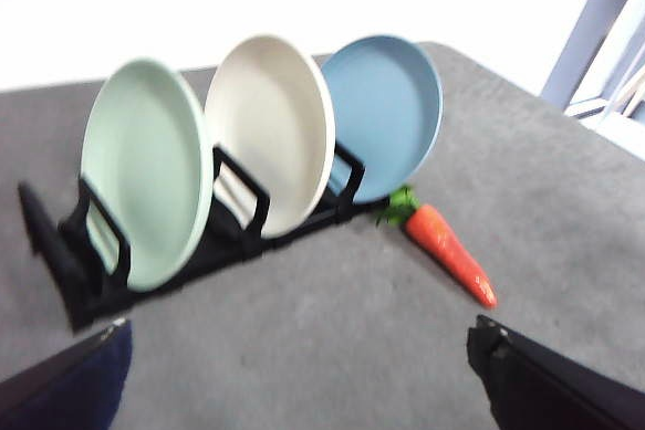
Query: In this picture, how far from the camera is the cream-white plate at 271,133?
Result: 53.8 cm.
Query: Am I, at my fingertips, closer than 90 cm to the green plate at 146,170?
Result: Yes.
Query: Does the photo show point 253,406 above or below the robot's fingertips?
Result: Below.
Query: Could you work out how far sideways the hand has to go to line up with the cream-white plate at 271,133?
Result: 3.4 cm to the left.
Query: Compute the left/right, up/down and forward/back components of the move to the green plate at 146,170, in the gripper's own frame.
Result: 15.1 cm to the left, then 4.1 cm down, then 35.8 cm forward.
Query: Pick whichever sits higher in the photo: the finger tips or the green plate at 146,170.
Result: The green plate at 146,170.
